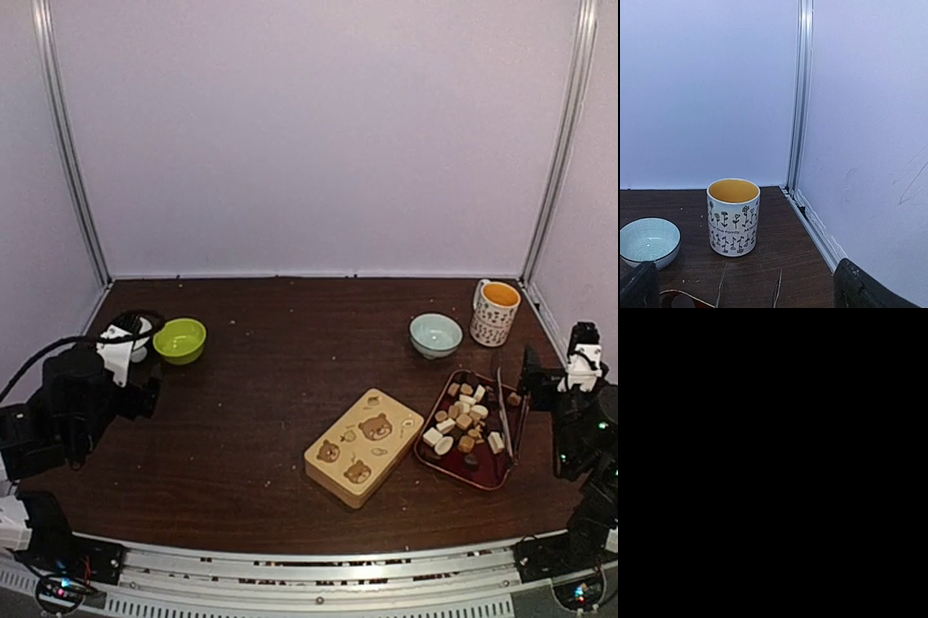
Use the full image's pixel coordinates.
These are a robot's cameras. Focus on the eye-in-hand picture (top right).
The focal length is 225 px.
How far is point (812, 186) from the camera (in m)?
0.571
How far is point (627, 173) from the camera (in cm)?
59.4
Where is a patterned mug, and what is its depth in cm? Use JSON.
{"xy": [733, 217], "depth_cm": 33.5}
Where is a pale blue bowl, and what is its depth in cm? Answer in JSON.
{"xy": [648, 242], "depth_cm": 36.0}
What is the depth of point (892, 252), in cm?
26.9
